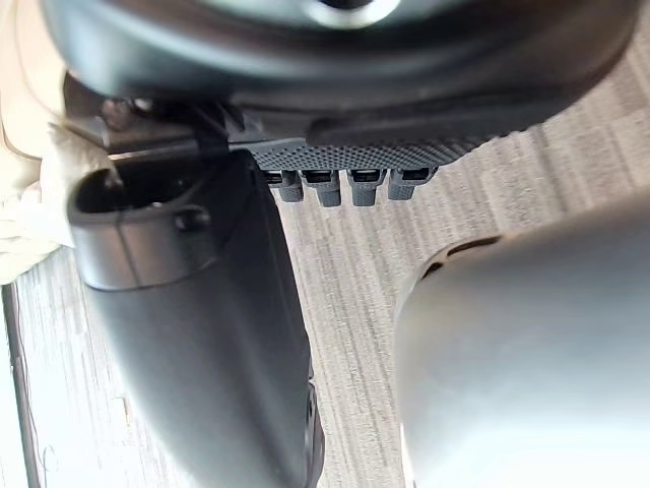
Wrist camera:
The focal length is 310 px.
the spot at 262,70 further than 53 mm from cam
No.
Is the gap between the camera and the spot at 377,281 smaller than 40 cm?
No.
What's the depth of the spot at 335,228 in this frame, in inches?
26.7 in.
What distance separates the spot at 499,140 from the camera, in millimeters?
519 mm.
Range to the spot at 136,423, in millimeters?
1039 mm.
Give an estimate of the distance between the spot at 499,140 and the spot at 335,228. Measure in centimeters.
34.8 cm.
